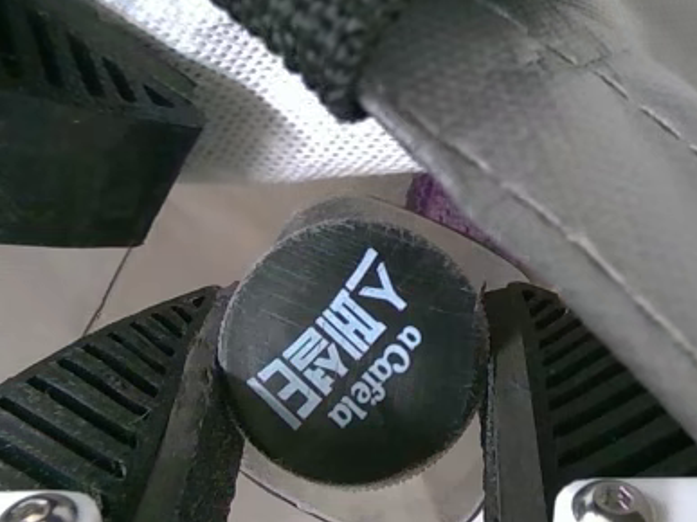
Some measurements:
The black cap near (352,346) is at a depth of 3.8 inches.
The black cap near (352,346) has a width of 1.4 inches.
